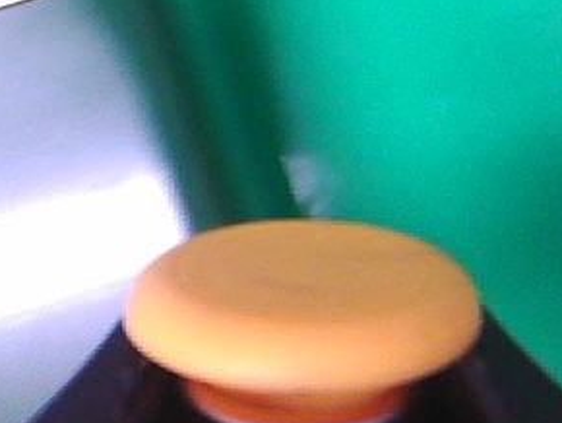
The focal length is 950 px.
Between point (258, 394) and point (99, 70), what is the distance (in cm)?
12.9

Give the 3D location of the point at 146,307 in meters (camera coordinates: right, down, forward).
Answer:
(-0.013, 0.009, 0.094)

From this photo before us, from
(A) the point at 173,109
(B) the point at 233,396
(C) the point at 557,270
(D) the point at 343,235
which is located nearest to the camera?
(B) the point at 233,396

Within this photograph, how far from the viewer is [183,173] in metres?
0.201

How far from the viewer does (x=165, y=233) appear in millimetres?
201

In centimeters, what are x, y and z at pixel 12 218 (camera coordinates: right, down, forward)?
(-5.6, 0.1, 20.4)

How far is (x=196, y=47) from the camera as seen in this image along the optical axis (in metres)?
0.263

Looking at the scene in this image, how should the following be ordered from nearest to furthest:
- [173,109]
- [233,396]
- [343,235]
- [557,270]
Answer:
[233,396] → [343,235] → [173,109] → [557,270]

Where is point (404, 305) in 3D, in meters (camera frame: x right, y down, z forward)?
(0.012, 0.009, 0.091)

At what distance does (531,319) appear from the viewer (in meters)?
0.261

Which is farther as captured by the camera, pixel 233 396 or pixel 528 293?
pixel 528 293

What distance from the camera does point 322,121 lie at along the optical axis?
26.3cm

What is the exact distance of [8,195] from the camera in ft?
0.668

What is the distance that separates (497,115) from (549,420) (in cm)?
18.4

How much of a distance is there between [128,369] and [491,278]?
0.183 meters

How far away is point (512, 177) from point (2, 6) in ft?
0.459

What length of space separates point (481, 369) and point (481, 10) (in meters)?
0.186

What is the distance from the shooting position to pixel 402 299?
0.304ft

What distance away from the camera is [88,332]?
0.668 ft

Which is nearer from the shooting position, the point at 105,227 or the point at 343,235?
the point at 343,235

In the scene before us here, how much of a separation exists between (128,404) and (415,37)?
0.192 metres

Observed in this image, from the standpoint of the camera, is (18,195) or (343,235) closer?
(343,235)

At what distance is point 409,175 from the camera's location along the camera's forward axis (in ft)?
0.860
